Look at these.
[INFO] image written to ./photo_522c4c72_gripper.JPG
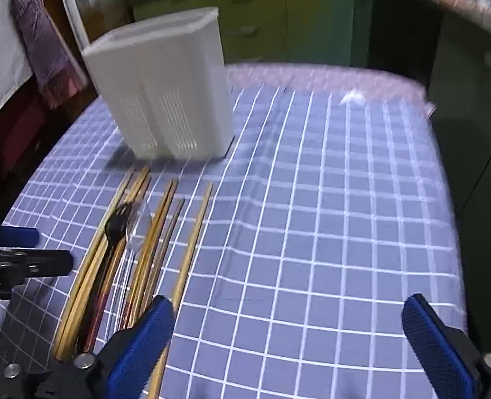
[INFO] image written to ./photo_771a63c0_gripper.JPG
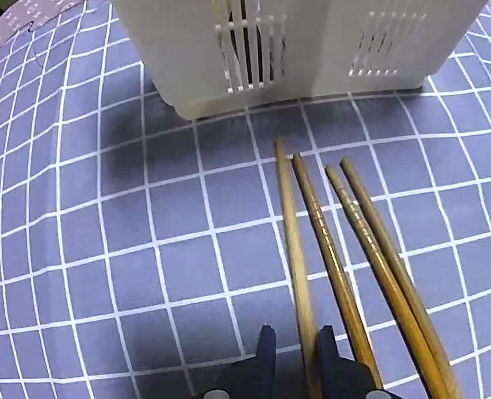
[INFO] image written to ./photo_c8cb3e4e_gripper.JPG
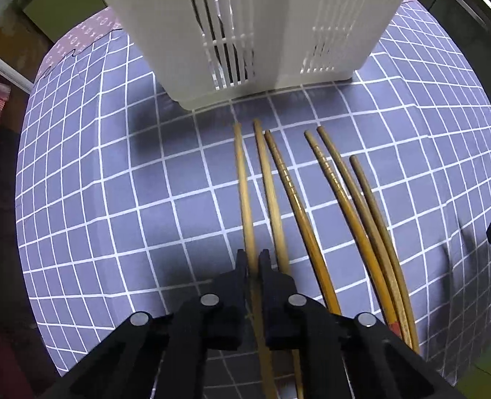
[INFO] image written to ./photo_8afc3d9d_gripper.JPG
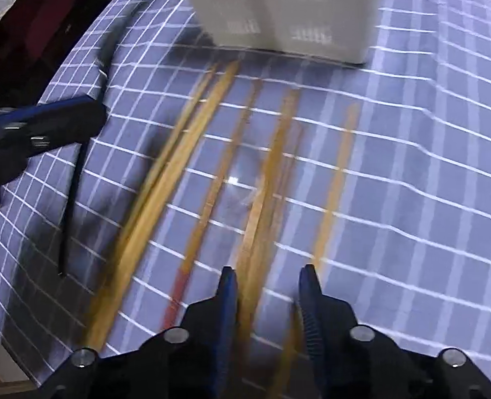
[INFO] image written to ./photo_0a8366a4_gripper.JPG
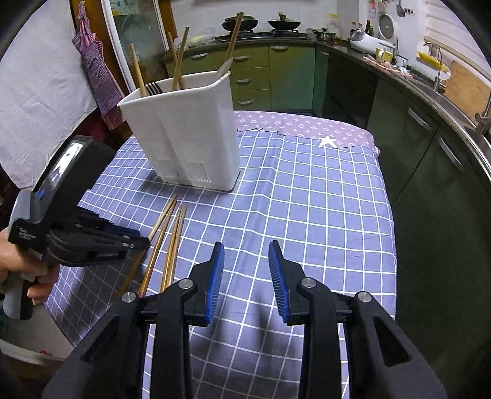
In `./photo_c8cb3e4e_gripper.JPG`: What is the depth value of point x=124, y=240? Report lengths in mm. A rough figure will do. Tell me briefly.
Around 133 millimetres.
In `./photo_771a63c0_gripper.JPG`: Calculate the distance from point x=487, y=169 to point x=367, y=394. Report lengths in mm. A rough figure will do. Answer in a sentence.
They're about 138 millimetres apart.
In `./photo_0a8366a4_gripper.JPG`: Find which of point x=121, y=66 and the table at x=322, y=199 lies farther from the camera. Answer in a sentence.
I think point x=121, y=66.
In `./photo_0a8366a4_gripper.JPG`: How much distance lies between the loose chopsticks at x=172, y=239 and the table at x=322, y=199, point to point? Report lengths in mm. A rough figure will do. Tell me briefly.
Somewhere around 216 millimetres.
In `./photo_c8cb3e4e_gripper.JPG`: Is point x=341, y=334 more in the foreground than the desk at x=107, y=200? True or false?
true
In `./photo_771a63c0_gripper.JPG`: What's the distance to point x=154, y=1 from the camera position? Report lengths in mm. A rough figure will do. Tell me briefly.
Somewhere near 84 millimetres.
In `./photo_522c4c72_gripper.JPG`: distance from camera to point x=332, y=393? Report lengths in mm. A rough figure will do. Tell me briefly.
Roughly 169 millimetres from the viewpoint.
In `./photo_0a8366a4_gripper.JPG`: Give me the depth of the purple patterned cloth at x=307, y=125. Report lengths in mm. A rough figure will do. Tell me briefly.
Estimated at 365 millimetres.
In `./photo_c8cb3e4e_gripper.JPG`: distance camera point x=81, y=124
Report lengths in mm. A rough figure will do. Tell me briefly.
148 millimetres from the camera.
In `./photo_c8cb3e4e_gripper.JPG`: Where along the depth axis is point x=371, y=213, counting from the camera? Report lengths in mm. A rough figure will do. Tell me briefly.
126 millimetres.
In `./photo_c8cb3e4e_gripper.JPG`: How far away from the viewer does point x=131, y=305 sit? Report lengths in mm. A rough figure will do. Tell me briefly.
Maybe 127 millimetres.
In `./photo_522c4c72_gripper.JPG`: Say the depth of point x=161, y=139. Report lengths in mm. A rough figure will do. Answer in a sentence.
Point x=161, y=139 sits about 331 millimetres away.
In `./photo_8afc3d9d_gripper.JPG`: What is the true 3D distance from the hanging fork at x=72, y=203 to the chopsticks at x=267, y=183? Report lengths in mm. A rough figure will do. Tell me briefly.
Just about 170 millimetres.
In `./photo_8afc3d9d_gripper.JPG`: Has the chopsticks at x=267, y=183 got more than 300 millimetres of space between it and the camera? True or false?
false
